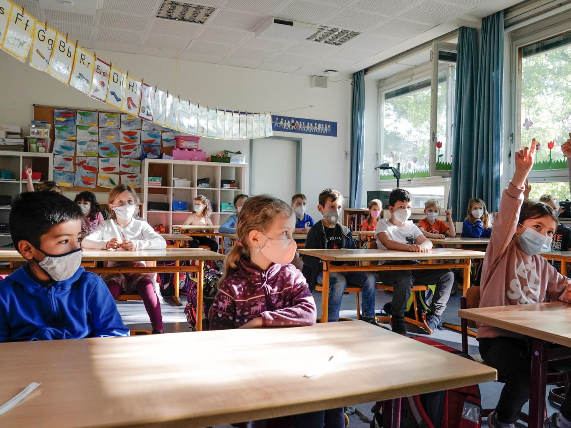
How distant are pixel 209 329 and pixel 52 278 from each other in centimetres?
57

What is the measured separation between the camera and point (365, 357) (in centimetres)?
115

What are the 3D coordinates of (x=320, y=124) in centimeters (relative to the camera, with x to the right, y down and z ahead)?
(60, -153, 863)

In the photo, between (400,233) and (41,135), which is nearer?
(400,233)

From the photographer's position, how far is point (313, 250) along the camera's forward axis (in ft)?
11.4

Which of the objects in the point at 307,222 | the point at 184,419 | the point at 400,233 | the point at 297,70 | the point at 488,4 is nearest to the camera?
the point at 184,419

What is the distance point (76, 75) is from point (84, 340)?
9.31 feet

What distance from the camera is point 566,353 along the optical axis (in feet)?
5.66

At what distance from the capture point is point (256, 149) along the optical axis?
8.30 metres

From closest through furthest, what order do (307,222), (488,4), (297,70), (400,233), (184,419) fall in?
(184,419) → (400,233) → (488,4) → (307,222) → (297,70)

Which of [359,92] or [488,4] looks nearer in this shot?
[488,4]

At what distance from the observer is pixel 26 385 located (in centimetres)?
94

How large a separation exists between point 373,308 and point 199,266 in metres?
1.43

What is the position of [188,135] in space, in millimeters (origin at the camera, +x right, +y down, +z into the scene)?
(-1485, -1200, 7745)

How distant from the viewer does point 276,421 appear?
1.39 meters

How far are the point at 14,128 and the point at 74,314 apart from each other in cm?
631

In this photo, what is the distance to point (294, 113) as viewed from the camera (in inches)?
332

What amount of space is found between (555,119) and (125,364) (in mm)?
5644

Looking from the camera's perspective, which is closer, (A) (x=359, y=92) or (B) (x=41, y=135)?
(B) (x=41, y=135)

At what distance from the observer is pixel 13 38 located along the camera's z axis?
3078mm

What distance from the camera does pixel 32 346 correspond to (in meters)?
1.20

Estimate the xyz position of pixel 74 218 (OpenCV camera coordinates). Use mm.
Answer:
(-643, 13, 1541)

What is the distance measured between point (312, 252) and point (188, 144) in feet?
15.3
